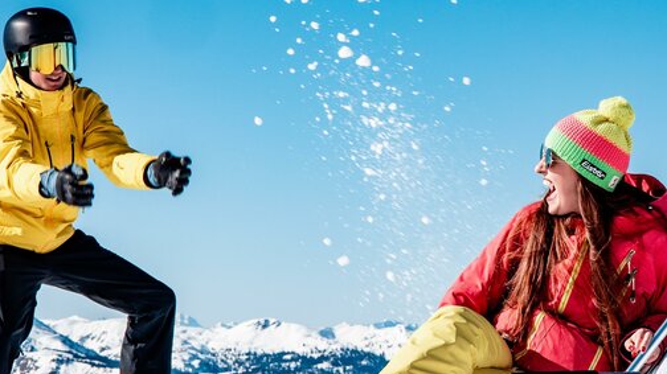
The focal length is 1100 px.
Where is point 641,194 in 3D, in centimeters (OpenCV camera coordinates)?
(111, 3, 391)

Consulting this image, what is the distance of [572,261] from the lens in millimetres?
3745

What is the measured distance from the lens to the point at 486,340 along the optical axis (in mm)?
3519

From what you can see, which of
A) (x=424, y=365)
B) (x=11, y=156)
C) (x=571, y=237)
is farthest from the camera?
(x=11, y=156)

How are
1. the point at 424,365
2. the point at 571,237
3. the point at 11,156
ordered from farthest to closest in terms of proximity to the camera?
1. the point at 11,156
2. the point at 571,237
3. the point at 424,365

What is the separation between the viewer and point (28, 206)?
499cm

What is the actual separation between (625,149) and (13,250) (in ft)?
9.05

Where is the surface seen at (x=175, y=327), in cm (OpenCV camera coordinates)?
(-80, 71, 560)

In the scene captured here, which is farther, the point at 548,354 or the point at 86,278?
the point at 86,278

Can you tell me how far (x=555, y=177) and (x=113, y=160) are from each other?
216 cm

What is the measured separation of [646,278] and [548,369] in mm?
477

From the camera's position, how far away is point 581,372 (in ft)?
10.8

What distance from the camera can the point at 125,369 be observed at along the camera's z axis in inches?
218

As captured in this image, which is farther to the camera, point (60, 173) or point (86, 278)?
point (86, 278)

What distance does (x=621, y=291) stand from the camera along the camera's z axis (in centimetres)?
374

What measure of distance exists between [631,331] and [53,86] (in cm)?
278

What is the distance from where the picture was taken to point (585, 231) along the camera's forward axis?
3768 mm

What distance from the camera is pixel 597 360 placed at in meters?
3.70

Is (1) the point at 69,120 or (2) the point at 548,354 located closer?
(2) the point at 548,354

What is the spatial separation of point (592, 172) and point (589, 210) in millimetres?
143

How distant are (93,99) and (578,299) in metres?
2.66

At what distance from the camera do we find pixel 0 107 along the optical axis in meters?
4.93

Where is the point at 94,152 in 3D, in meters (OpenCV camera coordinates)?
(-1.12, -0.16, 5.21)
